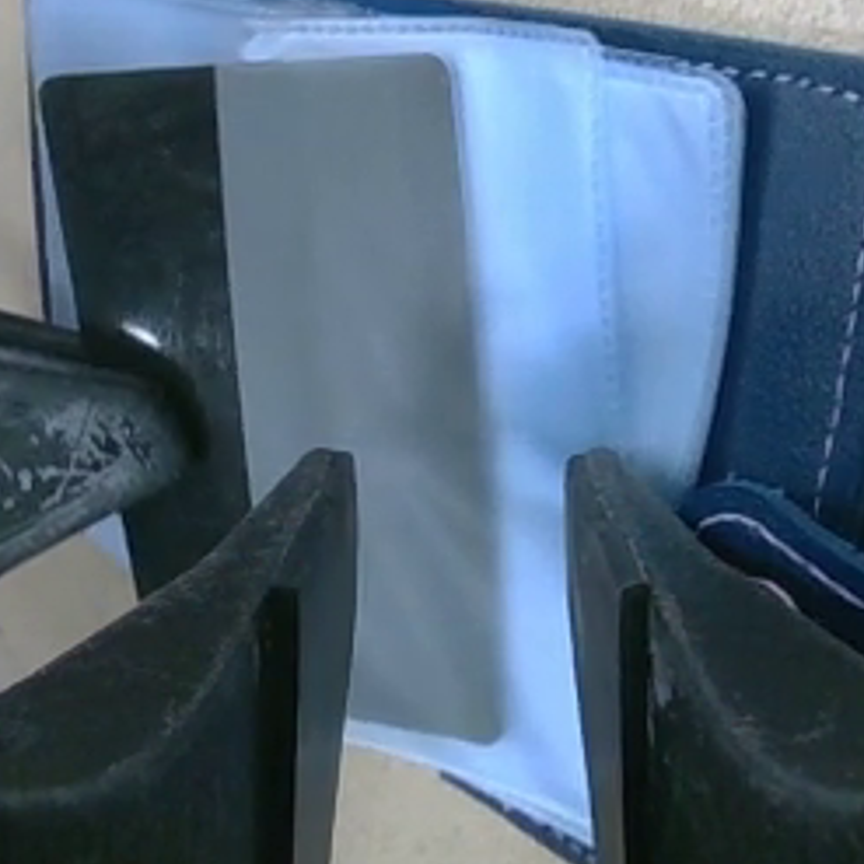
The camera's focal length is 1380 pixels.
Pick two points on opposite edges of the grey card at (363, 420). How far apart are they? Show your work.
Real span ≈ 8.4 cm
Edge pixels: (331, 62), (391, 727)
Span in pixels = √((391 - 331)² + (727 - 62)²) = 668 px
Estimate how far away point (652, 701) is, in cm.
8.9
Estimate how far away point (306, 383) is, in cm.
16.9
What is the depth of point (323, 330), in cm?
16.6
